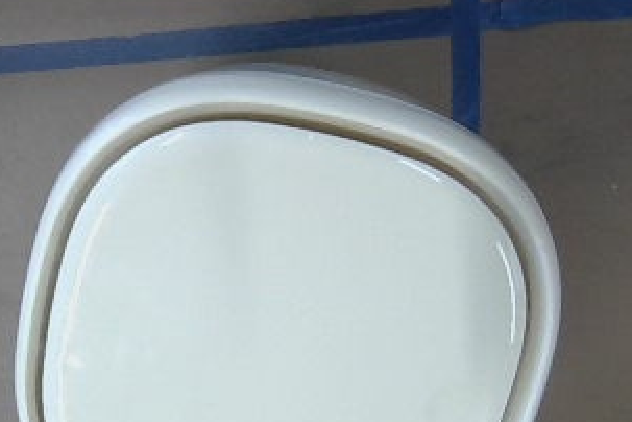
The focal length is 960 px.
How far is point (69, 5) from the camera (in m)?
0.349
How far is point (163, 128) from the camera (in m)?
0.222
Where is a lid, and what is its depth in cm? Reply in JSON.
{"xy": [290, 318], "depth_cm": 23.1}
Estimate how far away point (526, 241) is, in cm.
22.0
